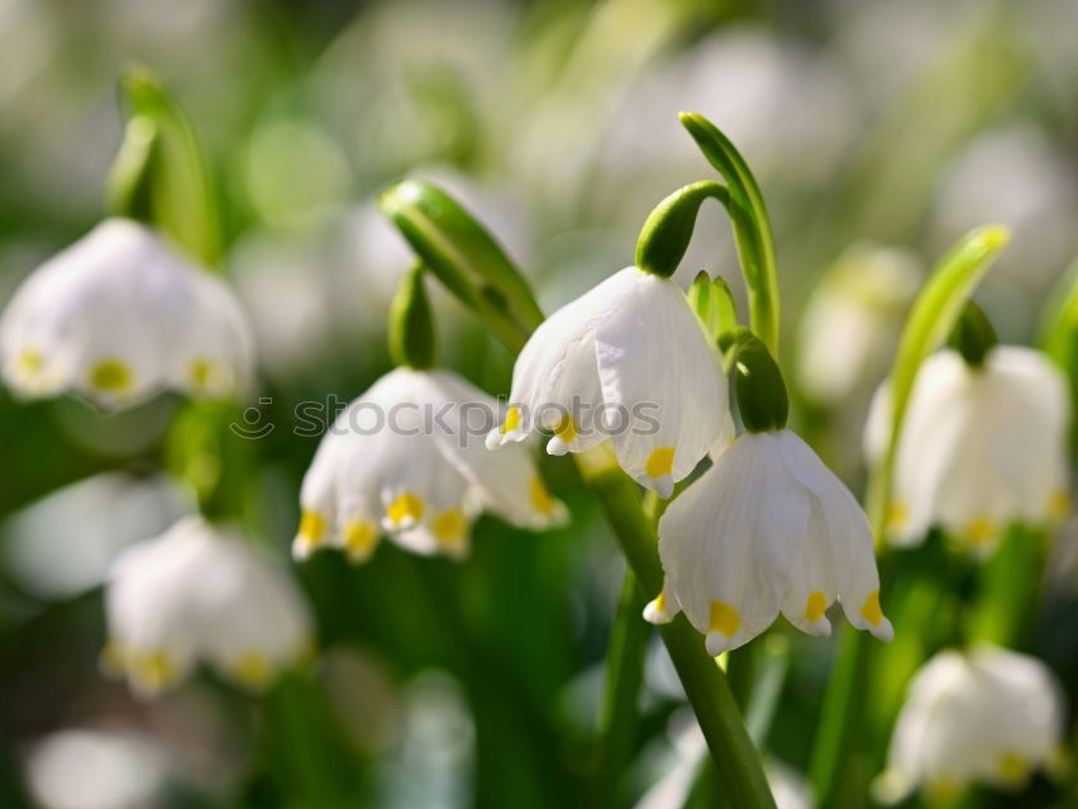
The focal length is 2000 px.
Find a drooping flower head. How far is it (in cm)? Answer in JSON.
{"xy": [766, 532], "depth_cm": 19.9}
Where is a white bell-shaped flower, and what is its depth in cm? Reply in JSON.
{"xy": [416, 471], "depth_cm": 23.1}
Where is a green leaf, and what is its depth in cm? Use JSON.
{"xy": [929, 337], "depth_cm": 23.8}
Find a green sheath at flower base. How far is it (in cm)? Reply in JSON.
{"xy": [744, 225], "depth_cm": 21.1}
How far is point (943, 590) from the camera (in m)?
0.27
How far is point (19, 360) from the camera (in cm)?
26.2
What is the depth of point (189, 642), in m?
0.28
